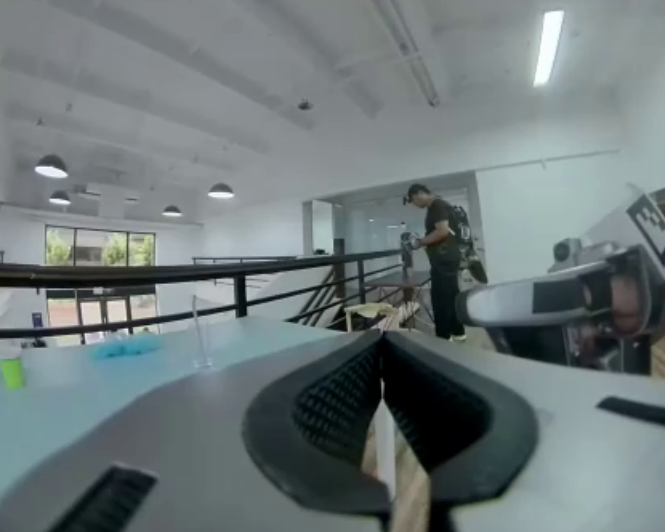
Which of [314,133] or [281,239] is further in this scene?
[281,239]

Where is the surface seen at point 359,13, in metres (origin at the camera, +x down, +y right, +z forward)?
(-2.849, 0.171, 1.861)

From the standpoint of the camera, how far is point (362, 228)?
622.7 centimetres

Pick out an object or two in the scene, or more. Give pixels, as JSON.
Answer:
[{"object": "glass", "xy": [201, 343]}, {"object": "green cup", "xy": [12, 367]}]

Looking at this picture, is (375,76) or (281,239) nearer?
(375,76)

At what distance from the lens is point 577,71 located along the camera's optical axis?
1.695 m

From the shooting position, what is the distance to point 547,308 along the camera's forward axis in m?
0.111

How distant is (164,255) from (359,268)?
6.800m

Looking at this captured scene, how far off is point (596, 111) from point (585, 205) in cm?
162.0

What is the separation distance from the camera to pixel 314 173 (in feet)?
16.564

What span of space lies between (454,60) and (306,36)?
6.942 feet

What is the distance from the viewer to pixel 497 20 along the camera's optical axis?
4.865 ft

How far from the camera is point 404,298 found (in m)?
3.865

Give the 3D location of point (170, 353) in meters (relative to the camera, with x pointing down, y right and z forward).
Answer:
(0.311, -0.552, 0.791)

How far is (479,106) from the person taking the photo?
116.12 inches

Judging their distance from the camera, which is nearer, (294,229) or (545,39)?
(545,39)

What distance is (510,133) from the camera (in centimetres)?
278.5

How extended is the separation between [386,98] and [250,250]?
4.962m
